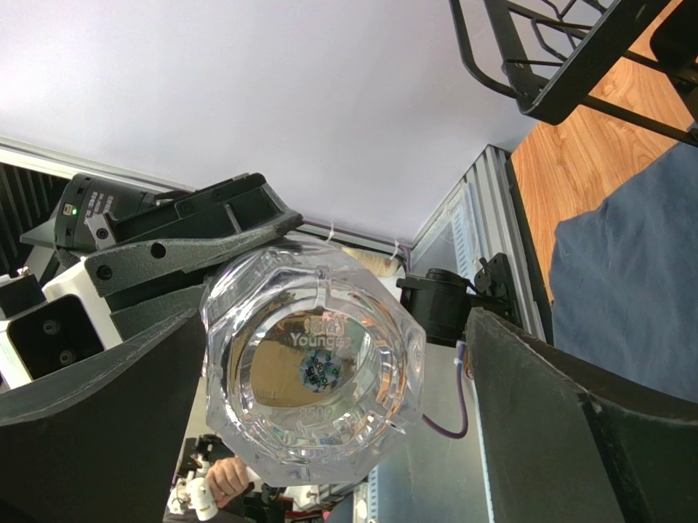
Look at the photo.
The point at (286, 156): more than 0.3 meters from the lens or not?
yes
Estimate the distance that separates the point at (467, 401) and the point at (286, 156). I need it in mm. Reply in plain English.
The actual distance between the point at (467, 401) and the point at (286, 156) is close to 493 millimeters.
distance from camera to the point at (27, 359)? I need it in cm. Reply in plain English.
From the viewpoint of this photo, the point at (27, 359) is 22.2 centimeters away.
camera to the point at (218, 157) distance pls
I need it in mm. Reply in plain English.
From where the picture was taken, the point at (218, 157) is about 820 millimeters away.
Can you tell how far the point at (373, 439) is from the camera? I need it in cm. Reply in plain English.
The point at (373, 439) has a depth from the camera of 13.1 centimeters.
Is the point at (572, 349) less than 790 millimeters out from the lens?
yes
